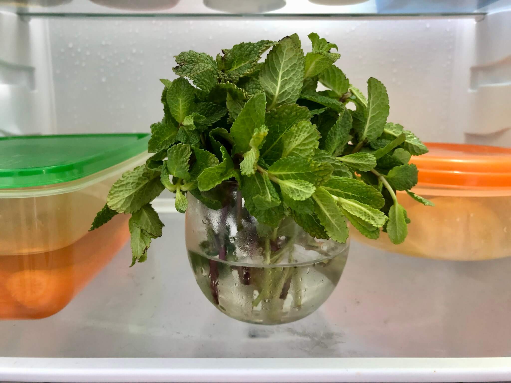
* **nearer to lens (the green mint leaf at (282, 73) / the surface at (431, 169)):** The green mint leaf at (282, 73)
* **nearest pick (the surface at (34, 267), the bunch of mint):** The bunch of mint
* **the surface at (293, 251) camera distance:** 338 mm
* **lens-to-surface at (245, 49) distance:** 312 mm
